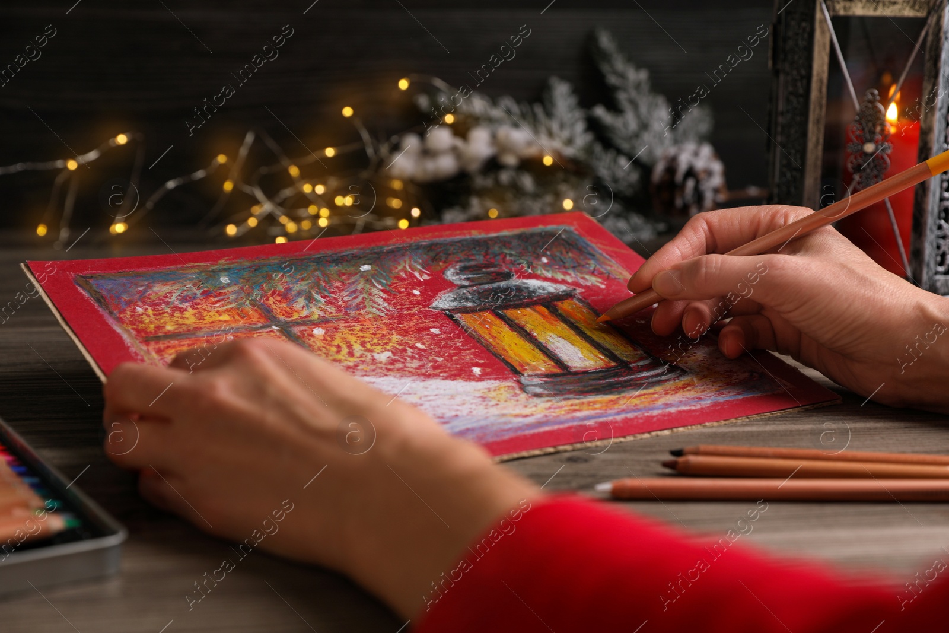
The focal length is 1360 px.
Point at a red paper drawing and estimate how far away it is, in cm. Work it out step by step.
Location: (438, 327)
Opposite edges: (28, 265), (830, 395)
Span in the image = √((830 - 28)² + (395 - 265)²) = 812 px
Real span ≈ 33.5 cm
Distance = focal length × real span / span in the image = 1360 × 33.5 / 812 = 56.1 cm
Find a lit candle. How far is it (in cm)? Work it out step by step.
Location: (876, 215)
Opposite edges: (876, 262), (897, 95)
Span in the image = √((897 - 876)² + (262 - 95)²) = 168 px
Real span ≈ 8.5 cm
Distance = focal length × real span / span in the image = 1360 × 8.5 / 168 = 68.8 cm
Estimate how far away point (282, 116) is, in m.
0.887
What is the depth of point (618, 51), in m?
0.913
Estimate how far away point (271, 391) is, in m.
0.463
